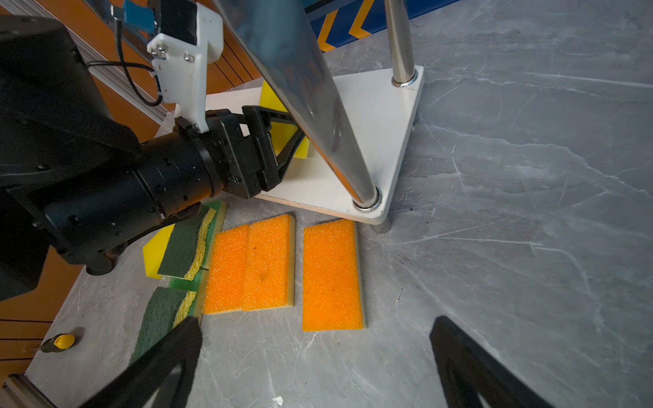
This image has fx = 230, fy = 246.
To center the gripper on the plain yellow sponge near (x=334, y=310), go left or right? Right.
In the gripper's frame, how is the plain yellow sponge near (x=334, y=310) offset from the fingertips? 1.9 cm right, then 12.5 cm down, then 10.6 cm forward.
